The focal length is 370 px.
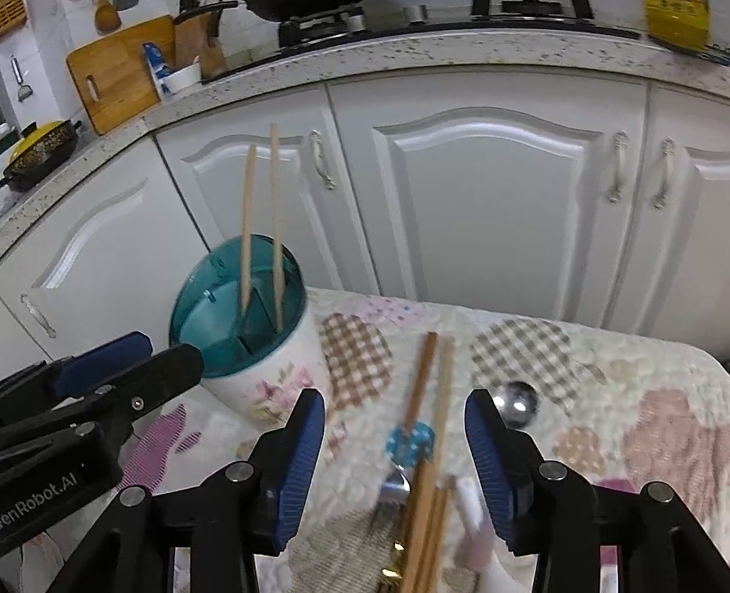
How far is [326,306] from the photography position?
1.428 ft

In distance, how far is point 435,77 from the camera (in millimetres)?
422

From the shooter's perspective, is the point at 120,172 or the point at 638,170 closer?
the point at 638,170

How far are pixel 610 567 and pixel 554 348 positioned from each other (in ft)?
0.682

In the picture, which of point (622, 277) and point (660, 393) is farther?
point (622, 277)

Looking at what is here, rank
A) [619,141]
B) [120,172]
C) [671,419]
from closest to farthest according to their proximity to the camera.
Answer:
[671,419] < [619,141] < [120,172]

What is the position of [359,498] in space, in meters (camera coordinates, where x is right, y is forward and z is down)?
(-0.006, 0.264, 0.158)

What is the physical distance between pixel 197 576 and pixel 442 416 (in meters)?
0.275

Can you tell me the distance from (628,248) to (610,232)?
0.146ft

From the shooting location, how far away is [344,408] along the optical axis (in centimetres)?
33.0

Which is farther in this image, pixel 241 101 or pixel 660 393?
pixel 241 101

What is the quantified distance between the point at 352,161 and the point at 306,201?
0.135 metres

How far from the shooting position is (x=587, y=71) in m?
0.330

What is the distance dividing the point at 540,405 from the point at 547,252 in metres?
0.341

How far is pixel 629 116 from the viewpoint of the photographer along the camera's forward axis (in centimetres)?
34.4

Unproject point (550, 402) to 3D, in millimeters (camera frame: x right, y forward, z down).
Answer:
(157, 282, 90)

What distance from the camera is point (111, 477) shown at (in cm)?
7.8

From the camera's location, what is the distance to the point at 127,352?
16.5 centimetres

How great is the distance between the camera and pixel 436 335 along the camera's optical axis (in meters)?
0.363

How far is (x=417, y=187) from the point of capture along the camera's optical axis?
56.0cm

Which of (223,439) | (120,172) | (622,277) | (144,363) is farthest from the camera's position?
(120,172)

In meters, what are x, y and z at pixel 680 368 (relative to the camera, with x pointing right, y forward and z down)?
(0.299, 0.257, 0.067)

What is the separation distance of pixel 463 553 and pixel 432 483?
0.202 ft
